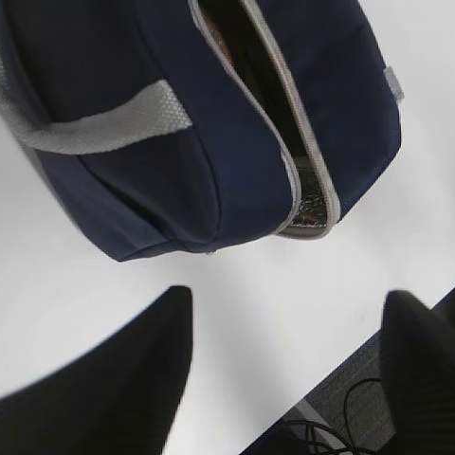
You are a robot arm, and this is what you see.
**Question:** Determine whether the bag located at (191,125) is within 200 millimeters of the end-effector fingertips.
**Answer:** yes

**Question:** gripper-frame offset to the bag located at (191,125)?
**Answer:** left by 34 millimeters, then up by 43 millimeters, then forward by 59 millimeters

